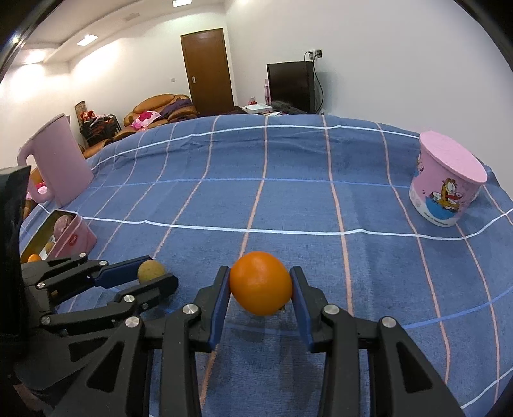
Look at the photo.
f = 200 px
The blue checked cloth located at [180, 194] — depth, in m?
Approximately 0.251 m.
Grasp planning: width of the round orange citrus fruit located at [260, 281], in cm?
Roughly 3.3 cm.
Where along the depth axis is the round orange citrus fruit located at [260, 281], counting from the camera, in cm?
Roughly 10.0 cm from the viewpoint.
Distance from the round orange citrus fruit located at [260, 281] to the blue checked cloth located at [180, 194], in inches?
The distance is about 7.7 in.
